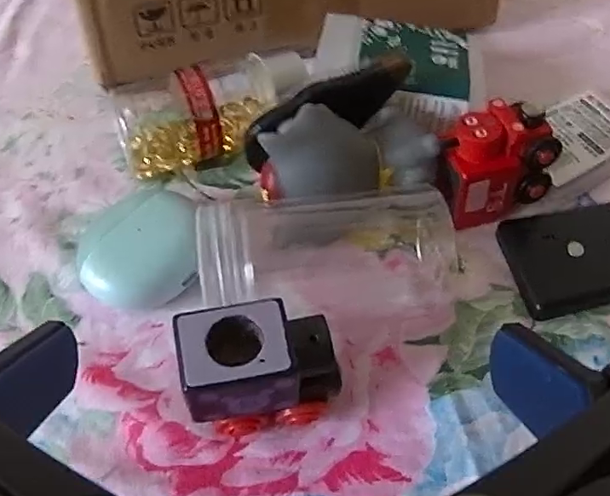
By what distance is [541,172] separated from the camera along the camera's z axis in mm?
267

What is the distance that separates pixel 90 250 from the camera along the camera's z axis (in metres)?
0.246

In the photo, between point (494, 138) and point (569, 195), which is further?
point (569, 195)

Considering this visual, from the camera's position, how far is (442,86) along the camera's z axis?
0.282 metres

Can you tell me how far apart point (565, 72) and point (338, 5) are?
14.5 centimetres

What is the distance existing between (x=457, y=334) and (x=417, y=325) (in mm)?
16

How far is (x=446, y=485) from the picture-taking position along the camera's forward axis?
0.205 m

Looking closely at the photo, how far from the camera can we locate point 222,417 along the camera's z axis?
7.78 inches

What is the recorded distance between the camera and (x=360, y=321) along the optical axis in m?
0.249

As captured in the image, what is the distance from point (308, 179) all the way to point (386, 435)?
102 millimetres

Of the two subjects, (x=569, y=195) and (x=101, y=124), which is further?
(x=101, y=124)

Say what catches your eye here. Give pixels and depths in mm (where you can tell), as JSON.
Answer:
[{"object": "clear jar", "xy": [327, 241]}, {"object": "red toy train", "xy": [502, 158], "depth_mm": 256}, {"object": "mint case", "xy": [135, 250], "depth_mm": 244}, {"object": "black square case", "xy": [578, 258], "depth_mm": 256}, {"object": "purple toy car", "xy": [250, 356], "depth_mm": 191}]

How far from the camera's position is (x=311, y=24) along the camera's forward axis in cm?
34.1

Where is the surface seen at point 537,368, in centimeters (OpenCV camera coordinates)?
(4.4, 2.4, 11.5)

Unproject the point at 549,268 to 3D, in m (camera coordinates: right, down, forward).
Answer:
(0.102, 0.010, 0.254)

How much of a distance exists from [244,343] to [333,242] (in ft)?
0.298

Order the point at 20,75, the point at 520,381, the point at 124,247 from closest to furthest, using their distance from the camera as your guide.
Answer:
the point at 520,381 → the point at 124,247 → the point at 20,75

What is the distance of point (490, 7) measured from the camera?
36.0 cm
